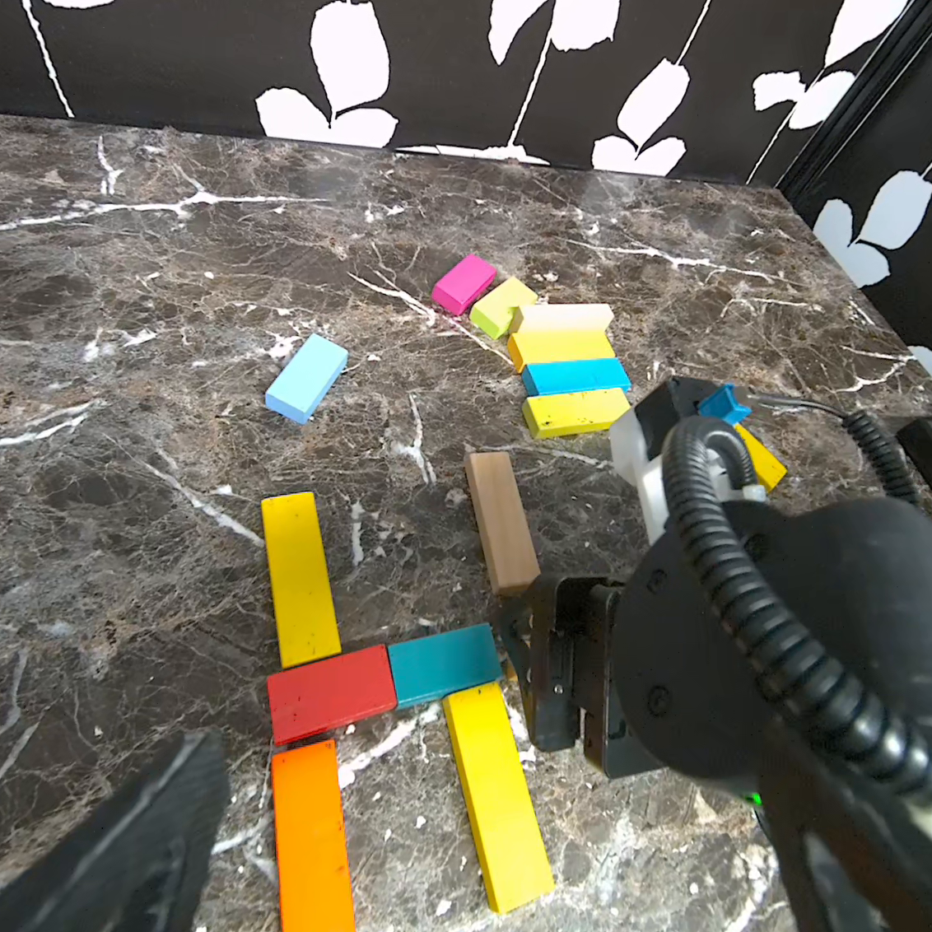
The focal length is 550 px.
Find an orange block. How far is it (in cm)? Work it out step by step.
Pixel: (309, 807)
Opposite edges: (276, 850), (345, 842)
Size in the image = sqrt((345 - 276)^2 + (850 - 842)^2) = 69 px
Actual size ≈ 2.9 cm
Depth = focal length * actual size / size in the image = 550 * 2.9 / 69 = 23.1 cm
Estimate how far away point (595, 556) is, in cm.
38.5
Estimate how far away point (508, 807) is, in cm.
27.5
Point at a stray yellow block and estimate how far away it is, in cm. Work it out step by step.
Pixel: (517, 872)
Opposite edges: (467, 805), (528, 790)
Size in the image = sqrt((528 - 467)^2 + (805 - 790)^2) = 63 px
Actual size ≈ 3.1 cm
Depth = focal length * actual size / size in the image = 550 * 3.1 / 63 = 27.1 cm
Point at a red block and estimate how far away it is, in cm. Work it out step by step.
Pixel: (336, 690)
Opposite edges: (271, 711), (391, 675)
Size in the image = sqrt((391 - 271)^2 + (711 - 675)^2) = 125 px
Actual size ≈ 5.9 cm
Depth = focal length * actual size / size in the image = 550 * 5.9 / 125 = 26.0 cm
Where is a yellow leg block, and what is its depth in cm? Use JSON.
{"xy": [583, 412], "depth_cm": 43.1}
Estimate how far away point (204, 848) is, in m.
0.090
